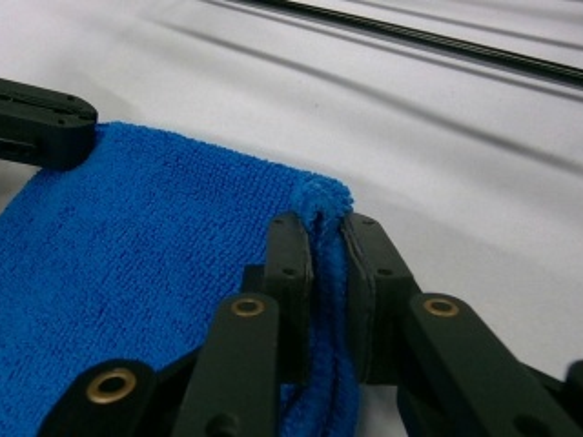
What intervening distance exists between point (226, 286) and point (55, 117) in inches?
4.12

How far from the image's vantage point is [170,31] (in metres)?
0.195

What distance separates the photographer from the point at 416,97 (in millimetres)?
130

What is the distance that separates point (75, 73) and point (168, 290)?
164 mm

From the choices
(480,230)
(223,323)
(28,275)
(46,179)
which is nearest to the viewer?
(223,323)

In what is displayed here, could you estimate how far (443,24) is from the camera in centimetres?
14.0

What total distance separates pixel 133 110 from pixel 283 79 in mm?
72

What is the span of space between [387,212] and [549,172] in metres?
0.044

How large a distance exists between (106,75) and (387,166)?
15.4 cm

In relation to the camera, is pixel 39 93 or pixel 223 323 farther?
pixel 39 93

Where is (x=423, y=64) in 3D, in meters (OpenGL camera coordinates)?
(0.045, 0.053, -0.135)

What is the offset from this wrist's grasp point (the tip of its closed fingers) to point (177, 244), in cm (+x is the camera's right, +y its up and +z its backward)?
(-4.3, -0.2, -1.1)

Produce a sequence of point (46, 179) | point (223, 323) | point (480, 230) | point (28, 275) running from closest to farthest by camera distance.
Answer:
point (223, 323) → point (480, 230) → point (28, 275) → point (46, 179)

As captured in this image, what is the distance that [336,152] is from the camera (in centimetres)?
13.2

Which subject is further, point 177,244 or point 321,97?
point 321,97

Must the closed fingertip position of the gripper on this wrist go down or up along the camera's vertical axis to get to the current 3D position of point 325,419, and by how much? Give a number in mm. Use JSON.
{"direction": "down", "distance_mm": 33}

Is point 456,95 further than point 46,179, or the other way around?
point 46,179

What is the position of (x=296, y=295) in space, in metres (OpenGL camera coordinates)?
(0.001, -0.014, -0.071)

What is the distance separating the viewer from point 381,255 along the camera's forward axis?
0.252ft

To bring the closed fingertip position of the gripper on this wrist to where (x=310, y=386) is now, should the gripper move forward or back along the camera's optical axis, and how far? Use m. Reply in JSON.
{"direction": "back", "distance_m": 0.032}

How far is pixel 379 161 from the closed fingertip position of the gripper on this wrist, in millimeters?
34

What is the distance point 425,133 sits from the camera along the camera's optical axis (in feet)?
0.405

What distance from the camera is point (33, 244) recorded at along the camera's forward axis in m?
0.145

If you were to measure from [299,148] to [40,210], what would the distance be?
0.103 meters

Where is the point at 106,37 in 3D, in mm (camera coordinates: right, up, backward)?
(-101, 99, -214)

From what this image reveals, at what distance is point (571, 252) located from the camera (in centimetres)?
9.7

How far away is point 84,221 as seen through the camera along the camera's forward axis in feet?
0.463
